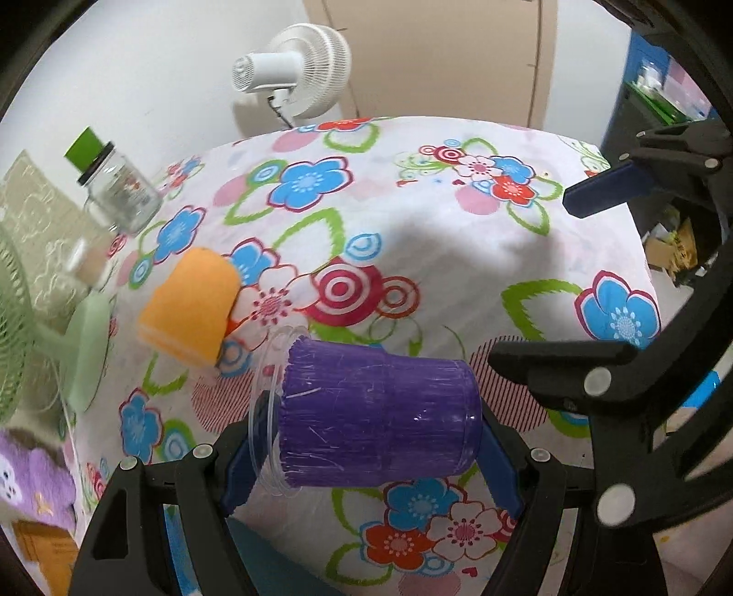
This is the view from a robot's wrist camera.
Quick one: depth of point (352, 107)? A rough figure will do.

About 998 millimeters.

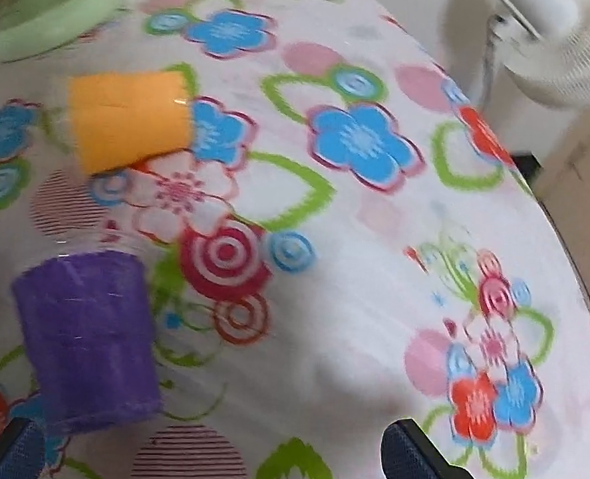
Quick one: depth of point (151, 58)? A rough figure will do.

About 322 millimeters.

